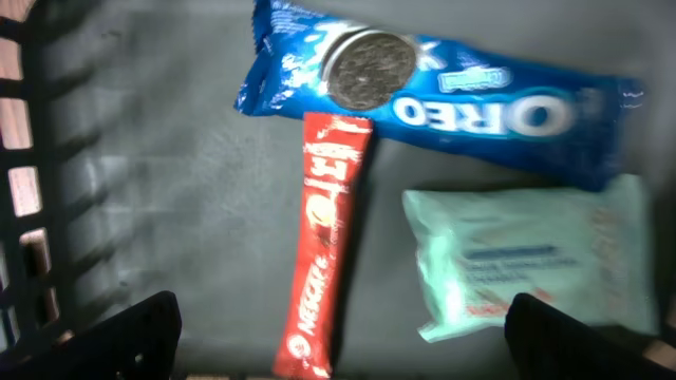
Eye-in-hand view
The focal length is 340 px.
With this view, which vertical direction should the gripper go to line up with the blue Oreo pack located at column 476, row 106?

up

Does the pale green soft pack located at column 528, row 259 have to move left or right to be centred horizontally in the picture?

left

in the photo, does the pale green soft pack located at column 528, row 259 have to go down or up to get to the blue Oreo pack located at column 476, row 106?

up

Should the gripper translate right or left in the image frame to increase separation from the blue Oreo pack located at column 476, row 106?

left

